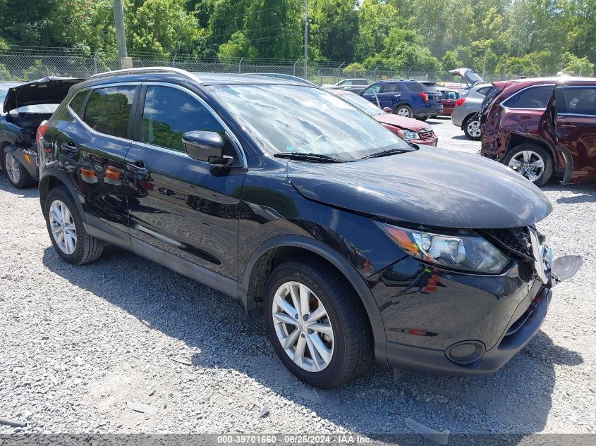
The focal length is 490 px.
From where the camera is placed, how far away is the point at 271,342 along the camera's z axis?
10.2ft

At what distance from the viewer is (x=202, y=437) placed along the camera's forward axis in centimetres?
250

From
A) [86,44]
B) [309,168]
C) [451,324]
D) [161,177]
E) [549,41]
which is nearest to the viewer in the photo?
[451,324]

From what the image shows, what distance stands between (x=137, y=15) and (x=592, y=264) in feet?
115

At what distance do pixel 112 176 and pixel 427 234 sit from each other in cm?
266

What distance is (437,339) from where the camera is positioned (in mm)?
2404

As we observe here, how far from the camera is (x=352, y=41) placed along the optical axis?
5928 centimetres

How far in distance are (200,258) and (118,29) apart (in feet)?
36.2

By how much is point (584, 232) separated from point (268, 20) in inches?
1807

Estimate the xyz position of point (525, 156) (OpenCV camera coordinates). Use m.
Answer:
(3.67, -1.07, 7.87)

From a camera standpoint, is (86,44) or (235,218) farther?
(86,44)

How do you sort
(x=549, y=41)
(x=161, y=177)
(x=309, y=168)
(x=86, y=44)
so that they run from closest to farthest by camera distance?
1. (x=309, y=168)
2. (x=161, y=177)
3. (x=86, y=44)
4. (x=549, y=41)

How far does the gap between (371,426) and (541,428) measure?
35.2 inches

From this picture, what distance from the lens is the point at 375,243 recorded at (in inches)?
95.4

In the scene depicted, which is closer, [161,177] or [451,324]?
[451,324]

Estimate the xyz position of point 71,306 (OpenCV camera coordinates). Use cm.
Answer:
(-183, 68, 393)

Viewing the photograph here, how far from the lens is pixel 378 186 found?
8.54ft

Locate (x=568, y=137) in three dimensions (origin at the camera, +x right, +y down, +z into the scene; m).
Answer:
(3.96, -1.25, 7.14)

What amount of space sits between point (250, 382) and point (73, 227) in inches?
103

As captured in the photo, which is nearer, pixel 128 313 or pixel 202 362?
pixel 202 362

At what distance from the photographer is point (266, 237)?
2.87 metres

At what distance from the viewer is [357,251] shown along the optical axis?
2.46 m

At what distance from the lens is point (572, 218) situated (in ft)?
20.2
